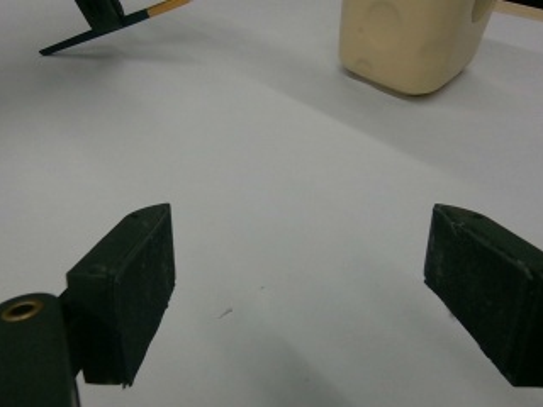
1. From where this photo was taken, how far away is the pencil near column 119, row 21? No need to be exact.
About 12 inches from the camera.
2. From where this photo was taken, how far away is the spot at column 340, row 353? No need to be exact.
About 6 inches from the camera.
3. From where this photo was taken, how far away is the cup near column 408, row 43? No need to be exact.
About 9 inches from the camera.
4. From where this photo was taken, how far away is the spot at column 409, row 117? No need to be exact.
About 10 inches from the camera.
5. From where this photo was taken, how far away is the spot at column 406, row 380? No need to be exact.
About 5 inches from the camera.
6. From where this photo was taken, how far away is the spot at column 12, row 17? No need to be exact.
About 15 inches from the camera.
